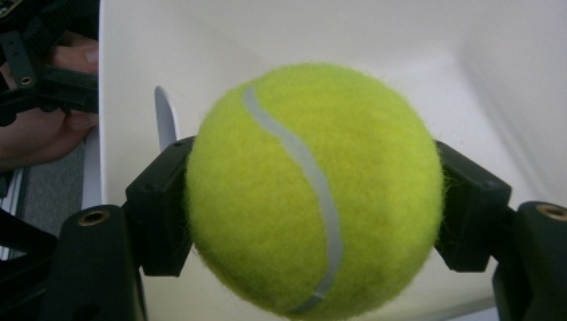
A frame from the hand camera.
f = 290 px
(1) closer to camera: the tennis ball located at x=314, y=186 or the surface at x=527, y=55? Use a full sentence.
Solution: In the comparison between the tennis ball located at x=314, y=186 and the surface at x=527, y=55, the closer to the camera is the tennis ball located at x=314, y=186.
(2) Estimate depth: the surface at x=43, y=79. I need it in millimeters. A rough figure will do. Use a full sentence.
Solution: Looking through the camera, the surface at x=43, y=79 is about 149 millimeters away.
(3) Find the depth of the surface at x=95, y=115. I need it in millimeters. A rough figure will do. Use a full sentence.
Solution: Measured from the camera, the surface at x=95, y=115 is 244 millimeters away.
(4) Which is closer: the surface at x=530, y=59, the surface at x=248, y=100? Use a full sentence.
Solution: Between the surface at x=248, y=100 and the surface at x=530, y=59, the nearer to the camera turns out to be the surface at x=248, y=100.
(5) does the camera sit more than 100 millimeters from the surface at x=376, y=35
Yes or no?
Solution: Yes
